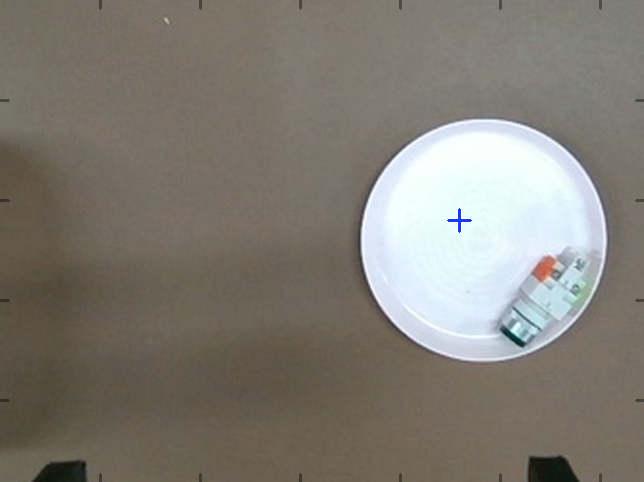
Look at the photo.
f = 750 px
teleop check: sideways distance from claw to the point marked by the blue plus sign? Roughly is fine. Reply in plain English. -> 94 millimeters right or so.
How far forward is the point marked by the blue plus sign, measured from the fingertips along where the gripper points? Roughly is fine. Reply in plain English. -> 416 millimeters from the fingertips.
